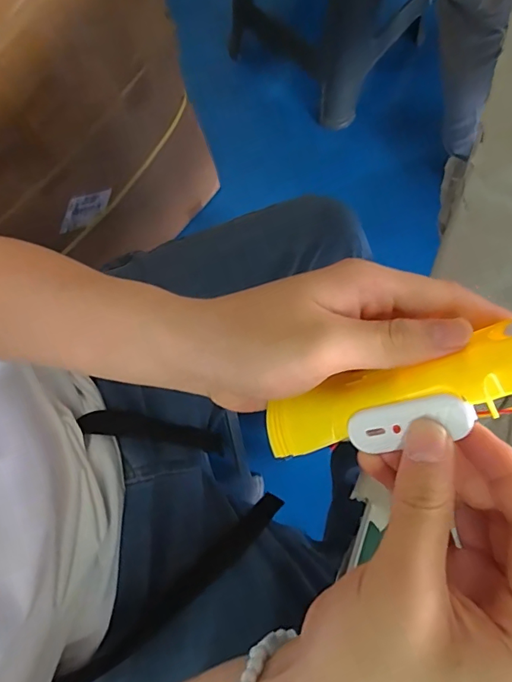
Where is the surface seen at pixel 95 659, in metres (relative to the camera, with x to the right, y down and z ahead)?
(-0.126, 0.253, 0.395)

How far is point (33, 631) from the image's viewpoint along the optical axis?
12.54 inches

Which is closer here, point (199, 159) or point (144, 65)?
point (144, 65)

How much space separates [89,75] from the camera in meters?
0.533

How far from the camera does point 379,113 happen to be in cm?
138.8

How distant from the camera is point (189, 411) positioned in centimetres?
48.8

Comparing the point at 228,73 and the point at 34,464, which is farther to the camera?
the point at 228,73

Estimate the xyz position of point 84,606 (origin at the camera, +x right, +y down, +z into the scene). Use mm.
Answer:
(-130, 203, 379)

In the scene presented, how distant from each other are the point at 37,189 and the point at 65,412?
348 millimetres

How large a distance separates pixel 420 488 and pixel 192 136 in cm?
81.6

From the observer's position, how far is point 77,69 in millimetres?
516

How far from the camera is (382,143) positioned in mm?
1402

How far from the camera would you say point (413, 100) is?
1.324 m

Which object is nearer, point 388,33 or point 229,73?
point 388,33

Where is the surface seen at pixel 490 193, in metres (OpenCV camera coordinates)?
(0.173, -0.109, 0.323)

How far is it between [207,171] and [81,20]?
451mm

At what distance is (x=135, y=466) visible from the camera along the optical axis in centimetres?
42.2

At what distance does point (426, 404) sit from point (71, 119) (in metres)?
0.557

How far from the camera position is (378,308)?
7.40 inches

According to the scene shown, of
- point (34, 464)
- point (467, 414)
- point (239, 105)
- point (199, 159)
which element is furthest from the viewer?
point (239, 105)

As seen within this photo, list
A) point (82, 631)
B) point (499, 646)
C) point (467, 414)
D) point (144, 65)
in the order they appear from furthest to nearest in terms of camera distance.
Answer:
point (144, 65) → point (82, 631) → point (467, 414) → point (499, 646)

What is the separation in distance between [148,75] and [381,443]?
618mm
